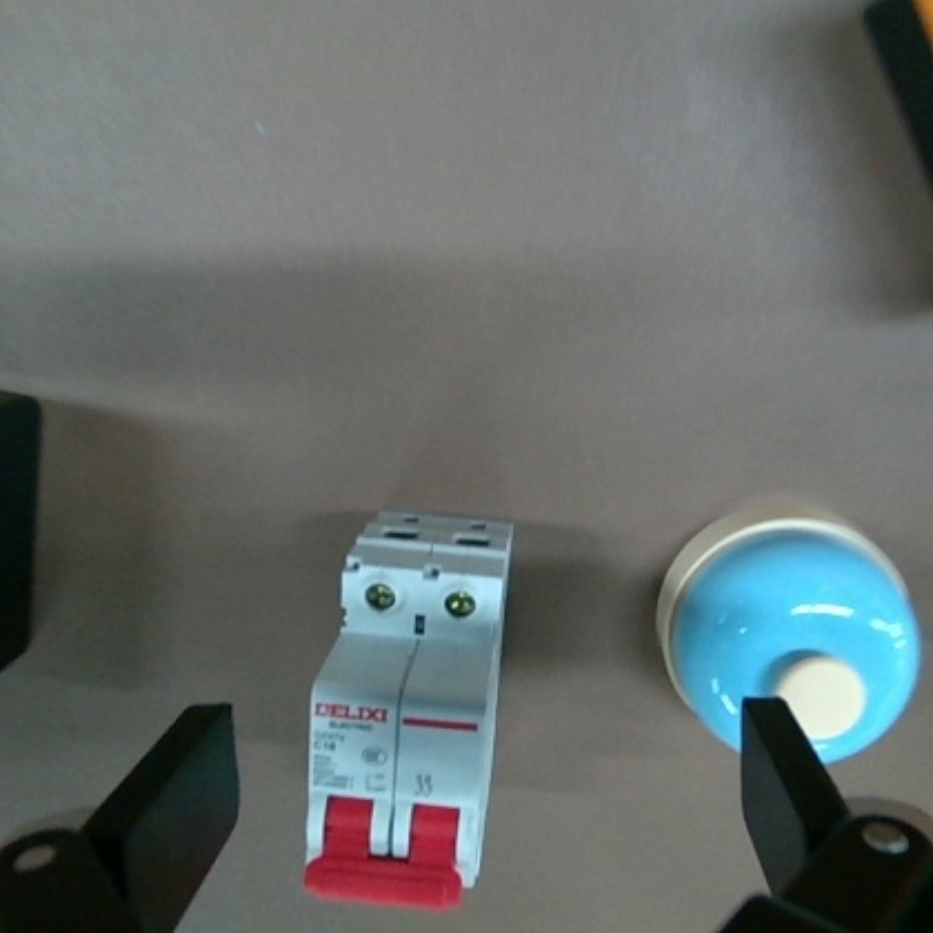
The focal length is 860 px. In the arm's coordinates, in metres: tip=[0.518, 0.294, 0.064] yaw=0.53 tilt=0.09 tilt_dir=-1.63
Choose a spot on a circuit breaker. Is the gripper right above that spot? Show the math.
Circuit breaker: pixel (409, 703)
Where the gripper would land: (496, 672)
Offset right in the image ≈ -0.017 m
Offset up in the image ≈ -0.002 m
Image right, in the arm's axes = (cos(yaw), sin(yaw)) = (cos(0.53), sin(0.53)) = (0.863, 0.506)
Image up, in the arm's axes = (-sin(yaw), cos(yaw)) = (-0.506, 0.863)
Move = offset right · image right + offset up · image up = -0.017 · (0.863, 0.506) + (-0.002) · (-0.506, 0.863) = (-0.014, -0.010) m
New position = tip + move = (0.518, 0.294) + (-0.014, -0.010) = (0.504, 0.284) m
Distance to move = √((-0.014)² + (-0.010)²) = 0.017 m
Lined up (within 0.02 m)? 0.017 < 0.02, so yes
